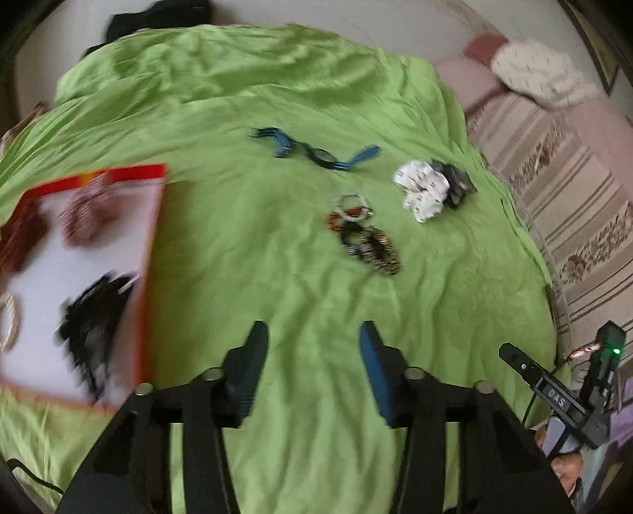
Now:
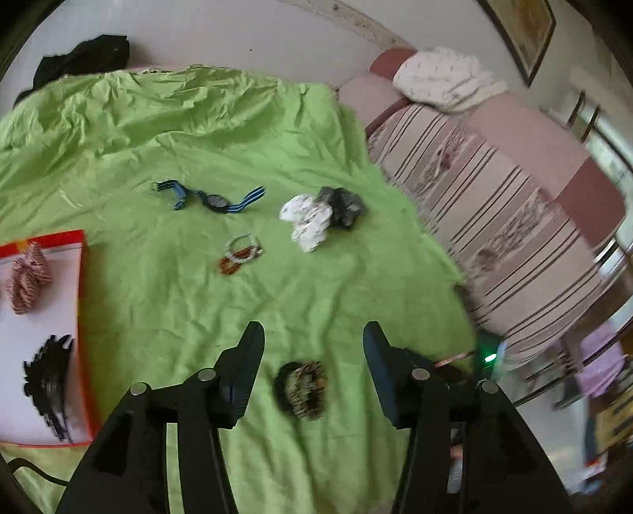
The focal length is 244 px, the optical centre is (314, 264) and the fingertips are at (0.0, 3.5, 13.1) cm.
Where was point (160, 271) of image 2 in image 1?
[257, 217]
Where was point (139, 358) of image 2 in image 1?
[222, 311]
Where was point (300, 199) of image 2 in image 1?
[417, 164]
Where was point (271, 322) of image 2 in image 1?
[383, 290]
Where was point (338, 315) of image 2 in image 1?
[448, 294]
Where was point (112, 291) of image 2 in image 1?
[195, 232]
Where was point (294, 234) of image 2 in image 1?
[406, 201]
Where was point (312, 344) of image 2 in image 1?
[423, 321]
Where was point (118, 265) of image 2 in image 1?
[206, 205]
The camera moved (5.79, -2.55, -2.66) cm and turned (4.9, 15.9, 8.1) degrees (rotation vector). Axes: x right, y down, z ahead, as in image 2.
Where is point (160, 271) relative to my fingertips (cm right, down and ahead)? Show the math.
Same point in image 1: (257, 217)
Lens distortion: too large to triangulate
Depth by eye ≈ 25.7 cm
Right of the camera ≈ -19.1 cm
Down from the camera ≈ 0.9 cm
From the fingertips = (right, down, depth) - fingertips = (-19.1, 0.9, 25.7) - (0.0, 3.5, 13.1) = (-19.1, -2.6, 12.6) cm
If I closed now, would that point be between the fingertips? no
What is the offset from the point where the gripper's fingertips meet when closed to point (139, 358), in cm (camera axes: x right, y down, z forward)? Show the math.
Same point in image 1: (222, 311)
Lens distortion: too large to triangulate
Depth by eye ≈ 18.4 cm
Right of the camera ≈ -17.7 cm
Down from the camera ≈ 9.5 cm
From the fingertips = (right, down, depth) - fingertips = (-17.7, 9.5, 18.4) - (0.0, 3.5, 13.1) = (-17.7, 6.0, 5.3) cm
If I closed now, would that point be between the fingertips? no
